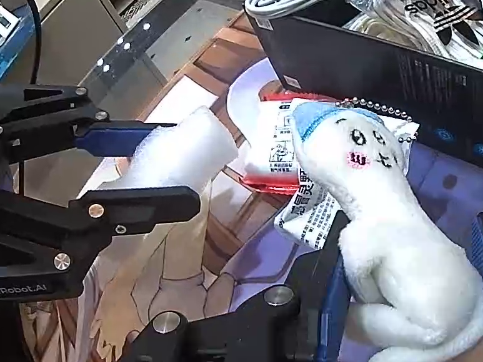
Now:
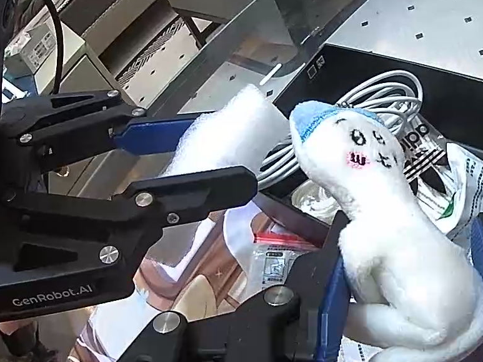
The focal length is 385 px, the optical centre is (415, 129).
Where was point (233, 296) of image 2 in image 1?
[232, 167]
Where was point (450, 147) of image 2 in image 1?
out of view
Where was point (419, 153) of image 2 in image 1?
[451, 8]
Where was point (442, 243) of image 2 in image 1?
on the gripper
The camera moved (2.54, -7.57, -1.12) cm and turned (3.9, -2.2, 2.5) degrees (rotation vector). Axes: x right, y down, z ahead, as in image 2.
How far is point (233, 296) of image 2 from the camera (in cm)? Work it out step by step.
In image 1: (232, 167)
Lens distortion: too large to triangulate
Estimated depth ≈ 23.3 cm
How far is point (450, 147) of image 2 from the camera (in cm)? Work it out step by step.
In image 1: out of view, so can't triangulate
Estimated depth ≈ 23.2 cm
